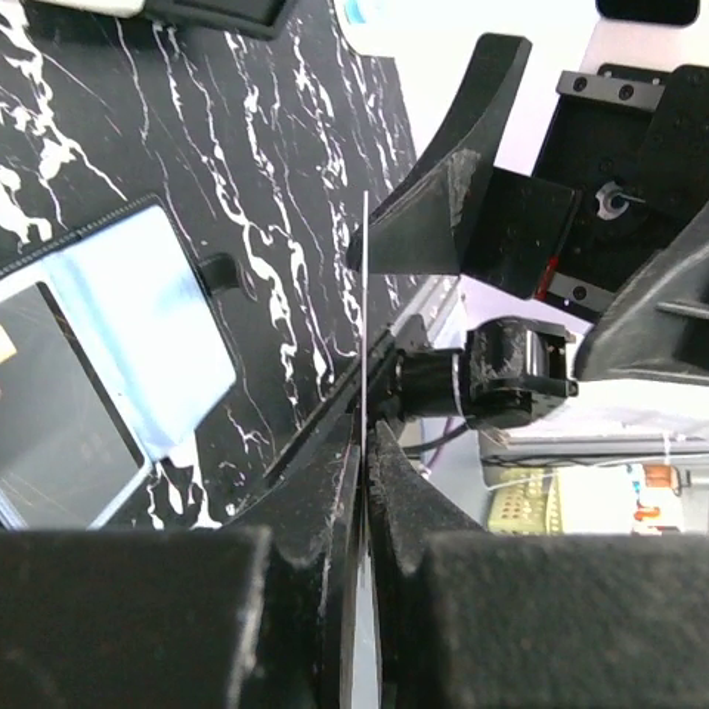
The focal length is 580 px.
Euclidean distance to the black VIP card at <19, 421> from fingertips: 12 cm
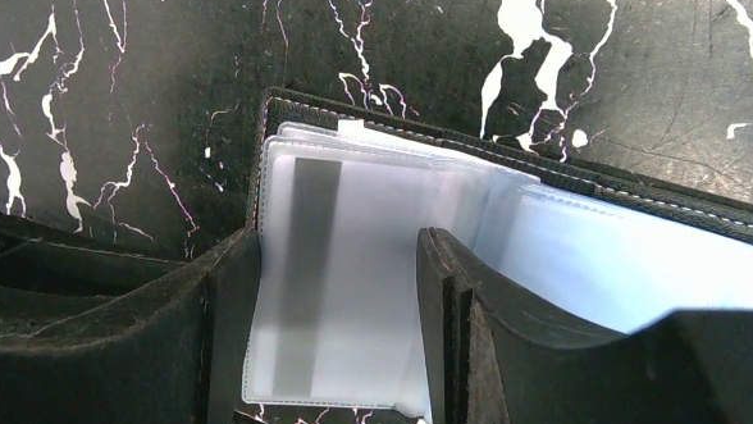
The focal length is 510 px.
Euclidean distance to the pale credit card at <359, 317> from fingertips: 3 cm
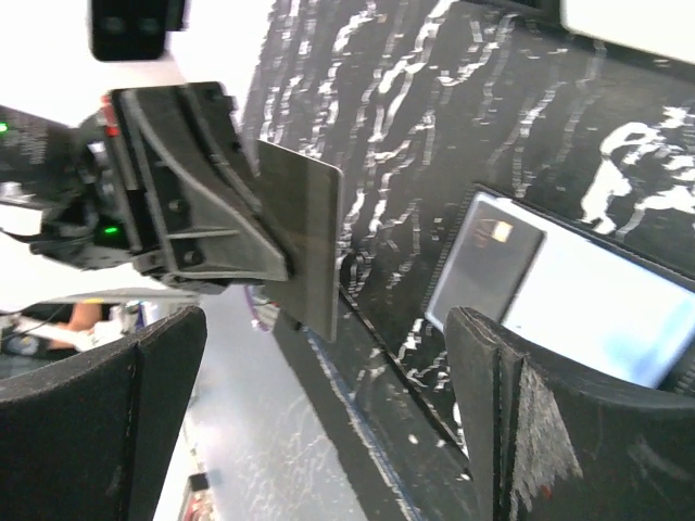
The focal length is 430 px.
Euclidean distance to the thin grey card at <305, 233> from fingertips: 5 cm
